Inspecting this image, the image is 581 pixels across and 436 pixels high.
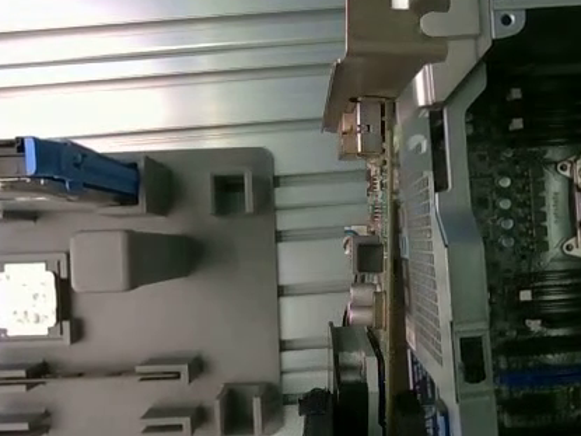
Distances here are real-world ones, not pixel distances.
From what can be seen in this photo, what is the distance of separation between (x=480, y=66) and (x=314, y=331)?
22.8cm

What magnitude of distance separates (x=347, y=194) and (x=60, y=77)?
22.8 centimetres

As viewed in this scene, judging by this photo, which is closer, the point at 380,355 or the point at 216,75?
the point at 380,355

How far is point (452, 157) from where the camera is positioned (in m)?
0.246

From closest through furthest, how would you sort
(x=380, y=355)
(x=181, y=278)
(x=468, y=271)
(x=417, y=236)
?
(x=380, y=355) → (x=468, y=271) → (x=417, y=236) → (x=181, y=278)

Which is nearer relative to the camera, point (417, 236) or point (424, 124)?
point (424, 124)

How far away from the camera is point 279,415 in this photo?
0.397m

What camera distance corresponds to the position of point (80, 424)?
403 millimetres

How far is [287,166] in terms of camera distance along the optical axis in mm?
406

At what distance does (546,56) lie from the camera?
1.075 ft

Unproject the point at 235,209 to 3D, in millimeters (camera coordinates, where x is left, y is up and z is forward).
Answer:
(37, 5, 393)

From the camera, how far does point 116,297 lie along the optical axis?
1.331ft

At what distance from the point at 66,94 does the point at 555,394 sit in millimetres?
413

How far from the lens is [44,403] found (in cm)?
40.6

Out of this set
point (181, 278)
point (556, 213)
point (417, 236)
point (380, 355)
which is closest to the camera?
point (380, 355)

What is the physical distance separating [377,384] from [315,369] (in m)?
0.273

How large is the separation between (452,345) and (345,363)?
0.103 meters

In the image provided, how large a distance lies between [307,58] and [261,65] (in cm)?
3.4

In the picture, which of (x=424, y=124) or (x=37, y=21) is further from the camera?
(x=37, y=21)

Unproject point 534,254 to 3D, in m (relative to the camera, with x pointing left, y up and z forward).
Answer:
(-0.170, -0.025, 0.370)

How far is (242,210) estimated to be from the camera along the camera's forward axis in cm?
39.4

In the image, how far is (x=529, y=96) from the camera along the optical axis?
36.7 cm

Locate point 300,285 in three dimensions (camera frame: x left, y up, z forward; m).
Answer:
(-0.008, -0.049, 0.403)
